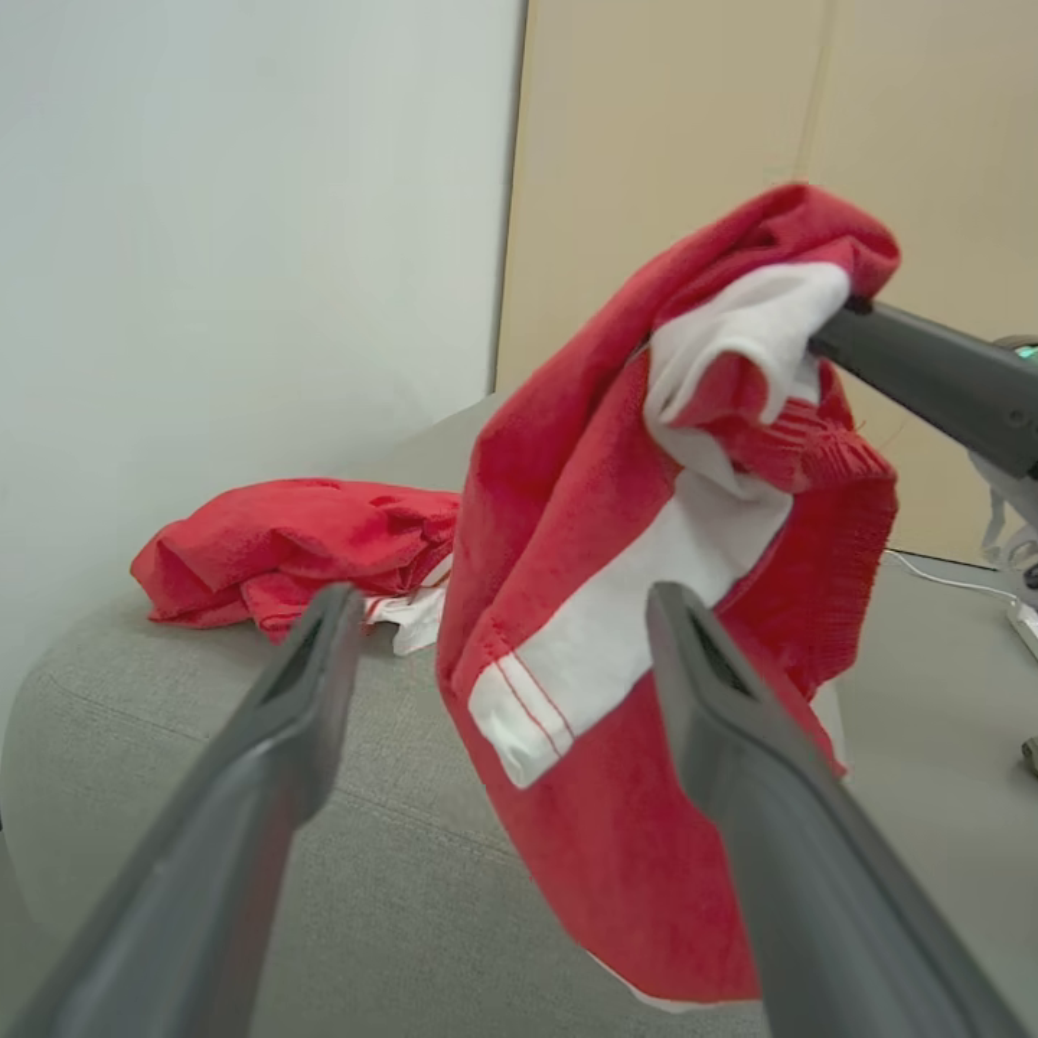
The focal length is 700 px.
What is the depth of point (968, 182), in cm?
122.2
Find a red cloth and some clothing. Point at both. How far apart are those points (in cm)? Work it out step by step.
Red cloth: at (290, 535), depth ~ 41.8 cm
Clothing: at (675, 463), depth ~ 16.3 cm
Gap across the image ~ 16.2 cm
Depth gap = 41.8 - 16.3 = 25.5 cm
Total distance = sqrt(gap across the image**2 + depth gap**2) = sqrt(16.2**2 + 25.5**2) = 30.2 cm
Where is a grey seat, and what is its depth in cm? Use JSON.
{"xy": [418, 949], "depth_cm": 36.2}
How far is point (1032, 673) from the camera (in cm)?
111.6
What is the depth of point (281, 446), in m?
1.01
